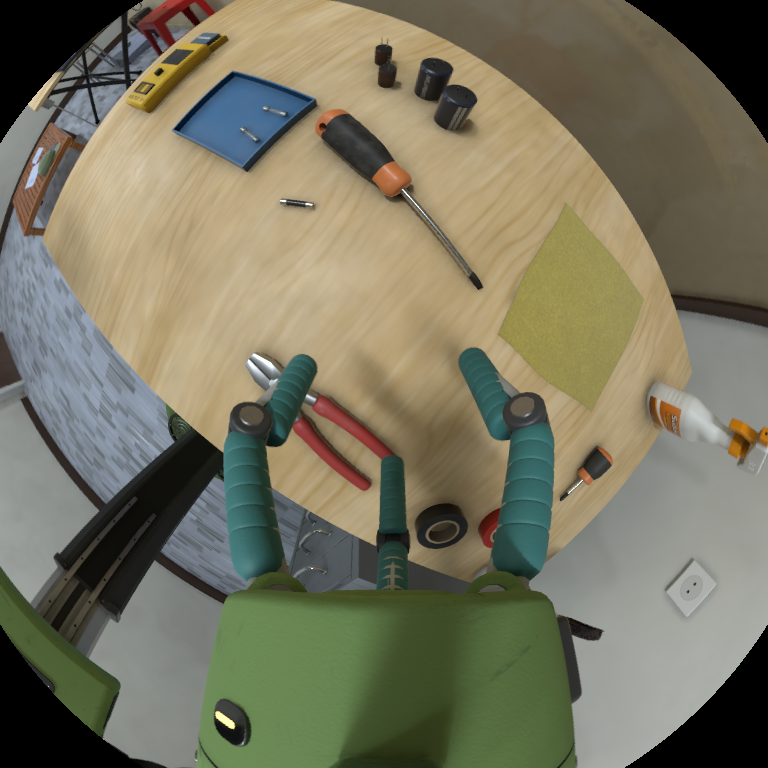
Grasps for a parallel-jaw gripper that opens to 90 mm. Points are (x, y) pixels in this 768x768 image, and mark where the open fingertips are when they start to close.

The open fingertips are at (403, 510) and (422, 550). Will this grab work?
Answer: No

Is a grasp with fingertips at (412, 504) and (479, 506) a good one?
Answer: No

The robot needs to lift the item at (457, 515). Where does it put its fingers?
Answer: [[407, 533], [472, 511]]

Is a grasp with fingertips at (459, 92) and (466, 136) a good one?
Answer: Yes

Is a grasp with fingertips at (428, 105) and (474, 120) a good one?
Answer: Yes

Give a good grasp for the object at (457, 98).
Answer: [[426, 101], [477, 122]]

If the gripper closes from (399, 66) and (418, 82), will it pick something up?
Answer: No

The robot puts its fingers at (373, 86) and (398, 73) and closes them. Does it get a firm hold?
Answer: Yes

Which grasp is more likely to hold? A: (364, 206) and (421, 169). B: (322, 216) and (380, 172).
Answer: A

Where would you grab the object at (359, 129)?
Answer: [[362, 189], [391, 146]]

